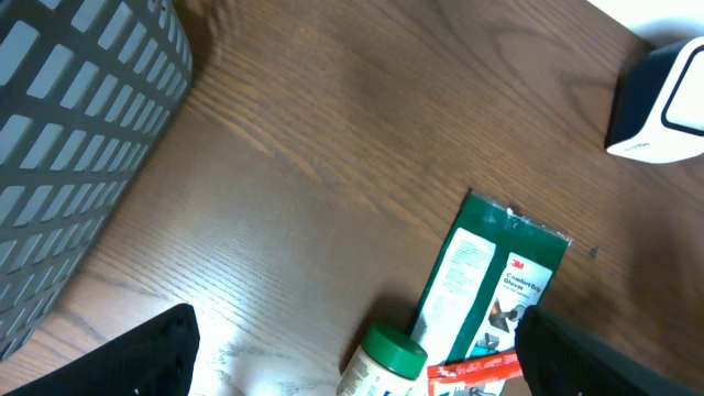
Give the vertical distance between the gripper's pointing direction and the grey slotted basket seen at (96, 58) in the hand-mounted camera view. Give it in inches.

up: 2.2 inches

In the direction the gripper is pointing, how far off is the grey slotted basket (inches)?

5.1 inches

how much to nudge the hand left or right for the grey slotted basket
Give it in inches.

left: 5.3 inches

